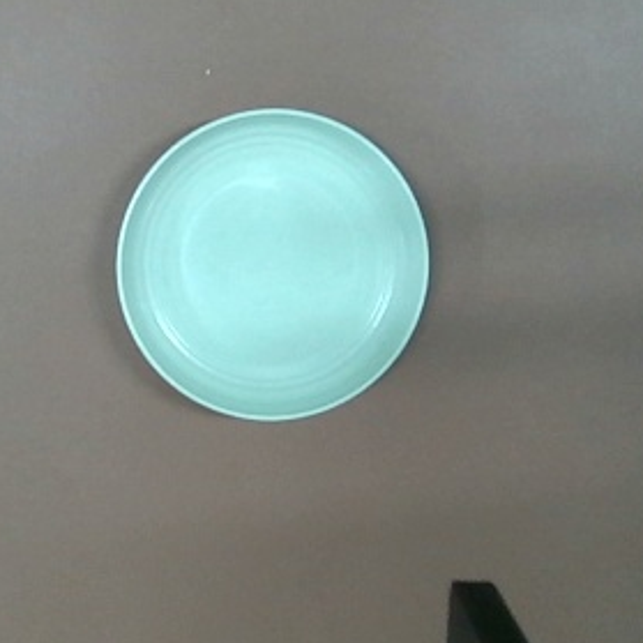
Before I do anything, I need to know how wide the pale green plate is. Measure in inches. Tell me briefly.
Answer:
Best guess: 7.2 inches.
